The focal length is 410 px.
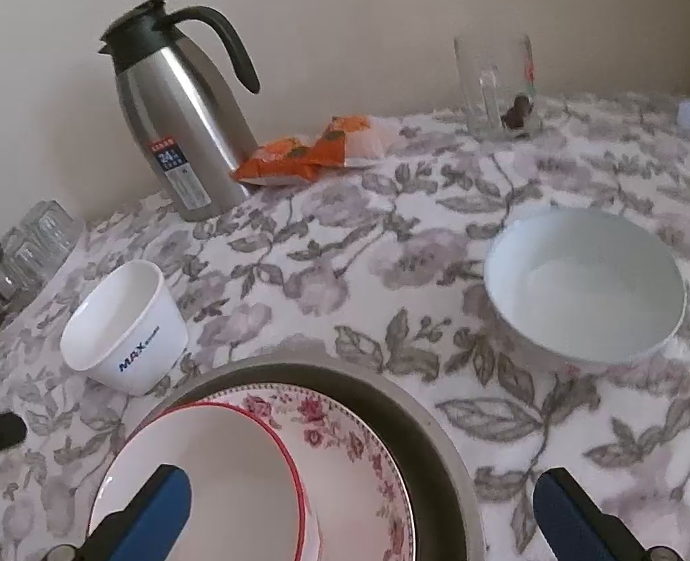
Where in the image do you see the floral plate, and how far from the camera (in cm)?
(371, 553), 15.8 cm

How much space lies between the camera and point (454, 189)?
0.366 meters

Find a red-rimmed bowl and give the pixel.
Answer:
[217,546]

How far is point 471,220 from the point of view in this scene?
1.071 feet

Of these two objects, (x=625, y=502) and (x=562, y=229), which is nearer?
(x=625, y=502)

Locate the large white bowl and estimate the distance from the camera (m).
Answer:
[585, 285], 0.226 m

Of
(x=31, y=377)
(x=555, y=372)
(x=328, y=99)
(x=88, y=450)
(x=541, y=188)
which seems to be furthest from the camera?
(x=328, y=99)

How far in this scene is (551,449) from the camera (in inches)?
7.14

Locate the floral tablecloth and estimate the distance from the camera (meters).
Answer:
(652, 446), 0.160 meters

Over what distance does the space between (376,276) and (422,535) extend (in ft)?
0.647

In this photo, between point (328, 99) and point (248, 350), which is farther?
point (328, 99)

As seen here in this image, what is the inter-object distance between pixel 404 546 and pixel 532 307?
0.156m

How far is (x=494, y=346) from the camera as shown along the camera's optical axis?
0.781 feet

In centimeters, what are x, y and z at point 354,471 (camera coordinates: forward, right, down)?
(18.9, 0.4, 9.5)

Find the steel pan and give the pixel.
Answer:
(451, 479)

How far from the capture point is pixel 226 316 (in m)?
0.336

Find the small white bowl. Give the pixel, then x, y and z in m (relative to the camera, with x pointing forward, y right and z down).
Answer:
[126, 338], at (0.265, -0.157, 0.037)

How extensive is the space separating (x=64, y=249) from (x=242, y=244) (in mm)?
398

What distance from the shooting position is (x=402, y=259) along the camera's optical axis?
0.318 meters

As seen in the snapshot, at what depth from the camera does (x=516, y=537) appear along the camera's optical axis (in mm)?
156

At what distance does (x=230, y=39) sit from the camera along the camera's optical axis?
0.365 metres

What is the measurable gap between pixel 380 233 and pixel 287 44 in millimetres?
339

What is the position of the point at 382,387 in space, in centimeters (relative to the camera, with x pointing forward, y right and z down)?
(20.6, 1.9, 5.4)
